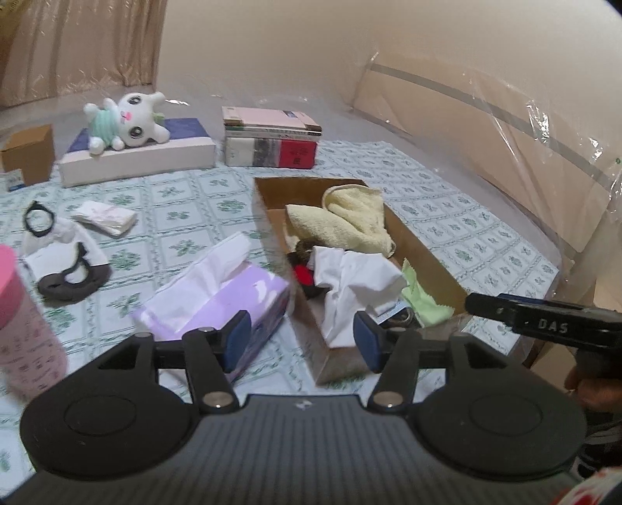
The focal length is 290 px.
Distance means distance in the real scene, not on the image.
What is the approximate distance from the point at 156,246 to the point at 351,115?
1.390 meters

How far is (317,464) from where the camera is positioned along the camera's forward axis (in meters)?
0.041

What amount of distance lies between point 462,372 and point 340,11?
6.016 feet

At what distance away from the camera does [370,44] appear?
4.852 ft

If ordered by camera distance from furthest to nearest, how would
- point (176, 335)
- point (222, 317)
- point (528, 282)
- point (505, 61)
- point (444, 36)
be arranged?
point (444, 36) > point (505, 61) > point (528, 282) > point (222, 317) > point (176, 335)

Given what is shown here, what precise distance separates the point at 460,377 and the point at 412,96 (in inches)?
64.92

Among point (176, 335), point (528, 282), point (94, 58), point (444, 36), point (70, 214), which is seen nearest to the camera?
point (176, 335)

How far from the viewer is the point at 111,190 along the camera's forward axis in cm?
47.3

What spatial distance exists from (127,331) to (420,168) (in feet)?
3.250

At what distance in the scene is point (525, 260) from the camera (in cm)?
61.3

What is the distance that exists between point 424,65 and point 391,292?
4.943ft

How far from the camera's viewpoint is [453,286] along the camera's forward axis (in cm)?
34.7

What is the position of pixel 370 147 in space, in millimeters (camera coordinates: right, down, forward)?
(249, -367, 1021)

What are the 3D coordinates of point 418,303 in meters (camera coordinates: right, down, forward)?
(0.148, 0.074, 0.346)

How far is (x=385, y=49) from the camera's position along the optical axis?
4.756ft

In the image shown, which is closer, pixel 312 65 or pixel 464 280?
pixel 464 280

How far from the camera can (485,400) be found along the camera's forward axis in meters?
0.052

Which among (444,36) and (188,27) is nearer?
(188,27)

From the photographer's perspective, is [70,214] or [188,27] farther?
[188,27]

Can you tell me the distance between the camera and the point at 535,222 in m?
0.897

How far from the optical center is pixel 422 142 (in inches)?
52.67

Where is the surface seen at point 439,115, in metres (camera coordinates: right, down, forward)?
(0.688, -0.658, 1.244)

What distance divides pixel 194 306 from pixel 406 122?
1.538m
